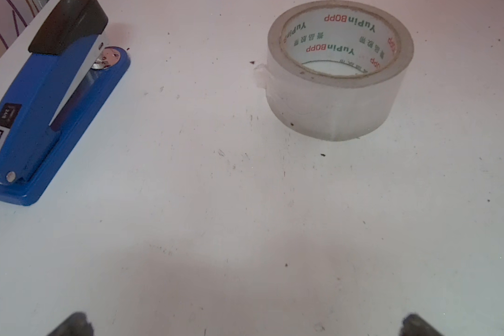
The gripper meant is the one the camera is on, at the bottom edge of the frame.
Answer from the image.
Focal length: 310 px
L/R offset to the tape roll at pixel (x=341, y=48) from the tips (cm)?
right by 8.3
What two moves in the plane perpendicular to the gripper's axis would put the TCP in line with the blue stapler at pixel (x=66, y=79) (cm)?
left by 12.2, up by 3.3
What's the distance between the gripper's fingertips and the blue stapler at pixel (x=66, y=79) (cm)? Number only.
20.2
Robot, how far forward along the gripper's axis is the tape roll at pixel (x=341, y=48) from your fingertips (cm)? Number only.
20.2
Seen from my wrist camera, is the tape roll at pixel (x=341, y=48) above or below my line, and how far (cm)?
up by 4.6
